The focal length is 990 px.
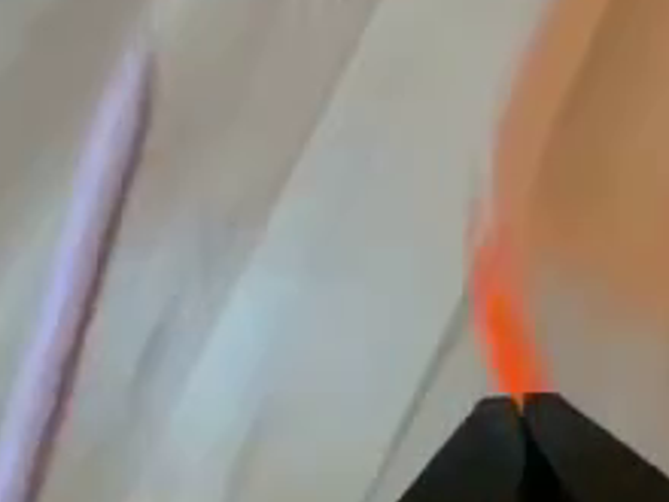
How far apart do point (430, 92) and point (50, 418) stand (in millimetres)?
105

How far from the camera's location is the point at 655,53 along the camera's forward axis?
206 mm

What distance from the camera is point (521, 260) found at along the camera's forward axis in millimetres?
204

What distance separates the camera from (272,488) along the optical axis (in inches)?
7.98

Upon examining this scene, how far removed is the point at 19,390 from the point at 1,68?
7.0cm

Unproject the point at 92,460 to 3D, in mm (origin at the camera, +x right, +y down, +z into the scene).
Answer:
(-49, 43, 207)

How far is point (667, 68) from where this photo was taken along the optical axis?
0.675ft

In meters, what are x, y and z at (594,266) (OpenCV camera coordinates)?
(0.055, 0.003, 0.202)

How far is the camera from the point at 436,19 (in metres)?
0.213

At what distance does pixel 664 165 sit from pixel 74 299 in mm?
127

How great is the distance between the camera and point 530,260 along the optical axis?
8.01 inches

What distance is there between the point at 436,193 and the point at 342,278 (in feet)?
0.088

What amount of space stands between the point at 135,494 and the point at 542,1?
0.135m

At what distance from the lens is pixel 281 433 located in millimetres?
204

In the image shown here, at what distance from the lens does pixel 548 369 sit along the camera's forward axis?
0.656ft

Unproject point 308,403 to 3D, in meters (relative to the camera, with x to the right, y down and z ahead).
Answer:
(-0.005, 0.031, 0.204)

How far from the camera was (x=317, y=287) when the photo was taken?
207mm

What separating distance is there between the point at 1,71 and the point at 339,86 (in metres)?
0.073
